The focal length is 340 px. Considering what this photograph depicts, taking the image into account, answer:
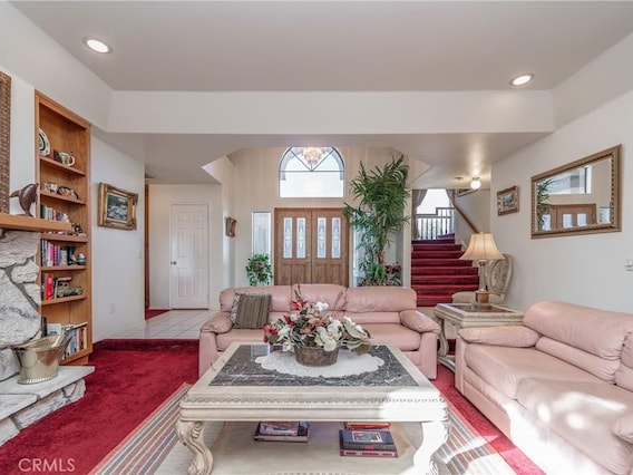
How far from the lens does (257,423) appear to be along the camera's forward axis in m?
1.95

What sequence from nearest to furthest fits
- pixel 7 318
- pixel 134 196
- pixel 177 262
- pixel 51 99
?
pixel 7 318
pixel 51 99
pixel 134 196
pixel 177 262

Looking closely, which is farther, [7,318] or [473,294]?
[473,294]

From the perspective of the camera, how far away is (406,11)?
228 centimetres

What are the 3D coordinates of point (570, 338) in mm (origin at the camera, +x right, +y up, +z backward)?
(1639, -654, -2257)

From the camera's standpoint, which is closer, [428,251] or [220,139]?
[220,139]

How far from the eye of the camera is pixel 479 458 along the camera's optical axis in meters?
1.86

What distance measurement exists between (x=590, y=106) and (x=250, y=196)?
19.2 ft

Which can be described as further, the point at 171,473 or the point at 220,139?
the point at 220,139

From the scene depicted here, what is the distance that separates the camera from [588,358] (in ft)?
6.85

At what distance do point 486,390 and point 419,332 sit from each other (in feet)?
2.61

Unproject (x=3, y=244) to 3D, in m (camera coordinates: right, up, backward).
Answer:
(-2.18, -0.05, -2.26)

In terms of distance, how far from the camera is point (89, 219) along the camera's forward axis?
130 inches

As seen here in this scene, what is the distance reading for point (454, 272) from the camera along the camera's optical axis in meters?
6.87

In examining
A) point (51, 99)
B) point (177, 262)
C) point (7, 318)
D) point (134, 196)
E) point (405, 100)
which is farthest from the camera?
point (177, 262)

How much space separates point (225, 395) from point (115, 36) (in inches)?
106

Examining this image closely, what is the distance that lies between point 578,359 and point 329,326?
1.60 m

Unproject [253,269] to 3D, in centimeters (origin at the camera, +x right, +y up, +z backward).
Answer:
(-133, -66, -701)

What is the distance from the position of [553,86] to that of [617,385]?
2.78 metres

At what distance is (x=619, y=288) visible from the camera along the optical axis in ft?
9.15

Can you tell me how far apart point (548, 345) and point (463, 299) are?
2.44m

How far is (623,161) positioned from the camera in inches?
109

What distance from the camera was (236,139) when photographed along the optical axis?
3726 millimetres
